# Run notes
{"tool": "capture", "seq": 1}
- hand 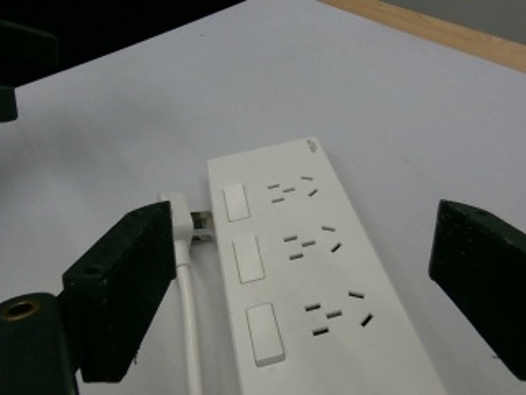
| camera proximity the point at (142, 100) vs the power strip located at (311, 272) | power strip located at (311, 272) |
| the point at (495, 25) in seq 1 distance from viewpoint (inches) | 48 |
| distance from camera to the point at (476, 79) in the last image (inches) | 13 |
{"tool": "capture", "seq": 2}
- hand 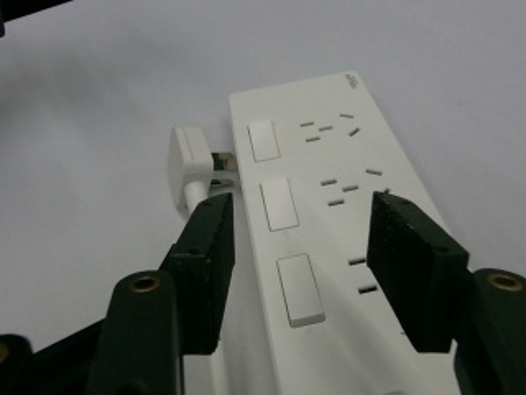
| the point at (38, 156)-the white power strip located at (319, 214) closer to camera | white power strip located at (319, 214) |
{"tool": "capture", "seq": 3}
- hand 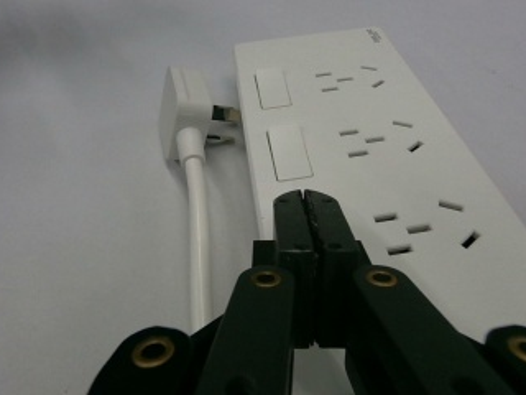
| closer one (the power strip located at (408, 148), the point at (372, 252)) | point at (372, 252) |
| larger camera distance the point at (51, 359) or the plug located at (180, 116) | plug located at (180, 116) |
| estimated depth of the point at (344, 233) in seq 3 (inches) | 3 |
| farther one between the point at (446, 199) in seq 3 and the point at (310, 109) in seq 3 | point at (310, 109) in seq 3 |
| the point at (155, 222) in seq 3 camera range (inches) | 6 |
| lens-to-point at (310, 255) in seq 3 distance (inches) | 3 |
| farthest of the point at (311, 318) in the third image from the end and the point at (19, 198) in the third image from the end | point at (19, 198) in the third image from the end |
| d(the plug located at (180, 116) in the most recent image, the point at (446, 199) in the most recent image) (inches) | 4 |
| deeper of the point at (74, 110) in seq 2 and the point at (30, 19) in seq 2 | point at (30, 19) in seq 2 |
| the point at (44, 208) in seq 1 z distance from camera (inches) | 11 |
